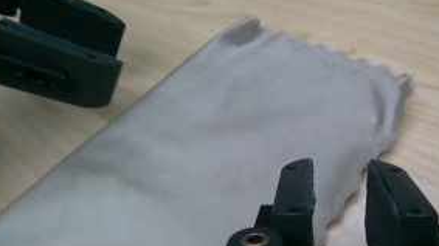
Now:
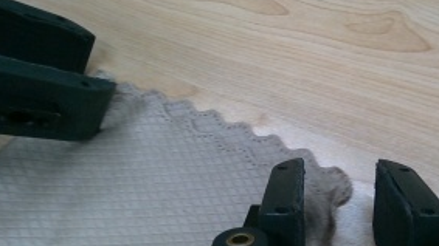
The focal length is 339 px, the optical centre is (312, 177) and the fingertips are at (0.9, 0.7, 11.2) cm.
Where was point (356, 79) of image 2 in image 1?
[417, 31]
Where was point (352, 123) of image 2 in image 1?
[416, 54]
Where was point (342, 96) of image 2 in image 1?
[408, 40]
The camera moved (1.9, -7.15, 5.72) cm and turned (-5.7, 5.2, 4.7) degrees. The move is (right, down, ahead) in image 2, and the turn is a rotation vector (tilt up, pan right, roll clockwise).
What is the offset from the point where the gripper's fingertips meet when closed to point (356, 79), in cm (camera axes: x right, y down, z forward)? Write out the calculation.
Match in image 1: (417, 31)
Lens distortion: small
Corrected for the turn = (417, 31) rotated by (5.7, -5.2, -4.7) degrees = (375, -14)
Parallax in y = -14 - 79 = -93 px
Pixels from centre = -14 - 177 = -191 px
Depth = (focal length · move down - pixels from centre · move ahead) / parallax = (339 · (-7.15) - (-191) · 5.72) / (-93) = (-2423.85 - (-1092.52)) / (-93) = -1331.33 / (-93) = 14.3 cm
Right of the camera = (x - centre x) · depth / focal length = (356 - 312) · 14.3 / 339 = 1.9 cm
Down from the camera = (y - centre y) · depth / focal length = (79 - 177) · 14.3 / 339 = -4.1 cm
From the fingertips = (right, down, depth) - fingertips = (1.9, -4.1, 14.3) - (0.9, 0.7, 11.2) = (1.0, -4.8, 3.1) cm
Would the fingertips close on that exact spot? no
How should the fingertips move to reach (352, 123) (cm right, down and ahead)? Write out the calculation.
Match in image 1: (416, 54)
Lens distortion: small
Corrected for the turn = (416, 54) rotated by (5.7, -5.2, -4.7) degrees = (375, 10)
Parallax in y = 10 - 123 = -113 px
Pixels from centre = 10 - 177 = -167 px
Depth = (focal length · move down - pixels from centre · move ahead) / parallax = (339 · (-7.15) - (-167) · 5.72) / (-113) = (-2423.85 - (-955.24)) / (-113) = -1468.61 / (-113) = 13.0 cm
Right of the camera = (x - centre x) · depth / focal length = (352 - 312) · 13.0 / 339 = 1.5 cm
Down from the camera = (y - centre y) · depth / focal length = (123 - 177) · 13.0 / 339 = -2.1 cm
From the fingertips = (right, down, depth) - fingertips = (1.5, -2.1, 13.0) - (0.9, 0.7, 11.2) = (0.6, -2.8, 1.8) cm
Would the fingertips close on that exact spot? no
